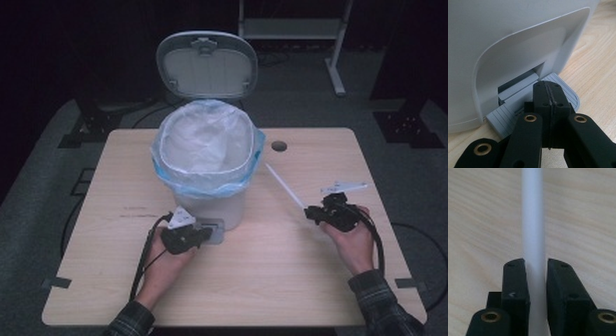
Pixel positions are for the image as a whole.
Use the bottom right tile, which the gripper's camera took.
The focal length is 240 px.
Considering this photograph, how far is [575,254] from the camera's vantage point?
0.163m

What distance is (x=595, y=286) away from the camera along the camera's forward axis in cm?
15.1

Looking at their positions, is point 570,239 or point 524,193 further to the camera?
point 570,239

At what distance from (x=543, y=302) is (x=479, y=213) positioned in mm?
104

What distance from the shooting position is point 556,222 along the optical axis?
0.176 m

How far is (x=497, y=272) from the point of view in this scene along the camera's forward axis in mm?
156

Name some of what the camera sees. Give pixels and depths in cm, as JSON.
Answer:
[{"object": "thin white stick", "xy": [532, 195], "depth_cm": 13.3}]

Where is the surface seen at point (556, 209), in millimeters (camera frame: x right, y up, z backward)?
(18, 31, -181)

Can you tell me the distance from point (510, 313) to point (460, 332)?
0.075 m

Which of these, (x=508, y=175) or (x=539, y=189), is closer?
(x=539, y=189)

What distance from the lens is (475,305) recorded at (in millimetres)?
144

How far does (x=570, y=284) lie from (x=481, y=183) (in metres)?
0.140

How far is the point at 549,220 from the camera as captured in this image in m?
0.176

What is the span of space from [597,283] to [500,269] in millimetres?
62

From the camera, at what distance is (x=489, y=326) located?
0.064 metres

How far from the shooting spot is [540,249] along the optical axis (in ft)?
0.382

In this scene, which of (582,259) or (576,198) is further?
(576,198)

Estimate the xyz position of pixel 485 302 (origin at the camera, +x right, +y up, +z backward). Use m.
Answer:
(-0.029, -0.031, -0.145)
